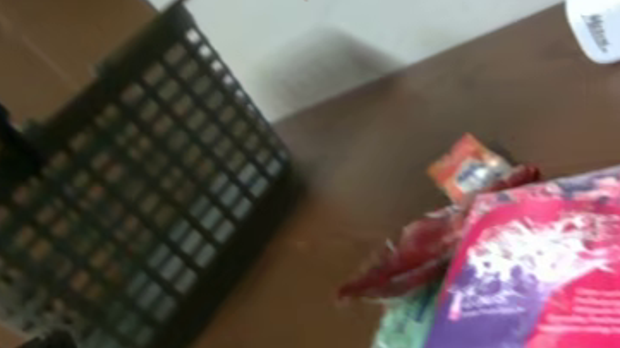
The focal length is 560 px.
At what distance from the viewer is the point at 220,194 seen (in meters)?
0.651

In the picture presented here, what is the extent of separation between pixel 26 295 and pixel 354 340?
0.306m

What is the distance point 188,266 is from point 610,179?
46.3 centimetres

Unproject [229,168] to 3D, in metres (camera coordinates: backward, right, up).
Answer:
(-0.660, -0.093, 0.006)

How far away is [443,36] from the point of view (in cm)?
74.2

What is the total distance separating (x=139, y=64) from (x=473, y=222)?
0.411 metres

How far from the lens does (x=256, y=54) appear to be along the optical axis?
3.300 ft

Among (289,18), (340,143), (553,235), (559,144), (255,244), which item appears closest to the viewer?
(553,235)

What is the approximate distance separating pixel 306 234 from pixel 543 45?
326 mm

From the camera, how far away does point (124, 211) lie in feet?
1.910

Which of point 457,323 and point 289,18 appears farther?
point 289,18

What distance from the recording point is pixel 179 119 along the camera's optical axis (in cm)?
62.2

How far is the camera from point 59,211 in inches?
21.31

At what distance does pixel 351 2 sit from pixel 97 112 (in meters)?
0.397

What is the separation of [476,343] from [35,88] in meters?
0.915

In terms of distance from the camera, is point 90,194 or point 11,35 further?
point 11,35

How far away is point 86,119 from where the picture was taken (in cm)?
55.9

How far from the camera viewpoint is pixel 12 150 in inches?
14.25

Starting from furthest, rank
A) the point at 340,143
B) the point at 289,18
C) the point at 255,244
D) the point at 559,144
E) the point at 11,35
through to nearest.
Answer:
the point at 11,35, the point at 289,18, the point at 340,143, the point at 255,244, the point at 559,144

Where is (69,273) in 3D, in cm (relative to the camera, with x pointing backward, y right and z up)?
(-54.7, -22.8, -9.5)

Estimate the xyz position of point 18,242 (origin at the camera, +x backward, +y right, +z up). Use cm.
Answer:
(-51.7, -26.1, -6.1)

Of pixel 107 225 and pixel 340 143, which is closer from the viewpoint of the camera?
pixel 107 225

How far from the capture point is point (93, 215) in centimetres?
56.3
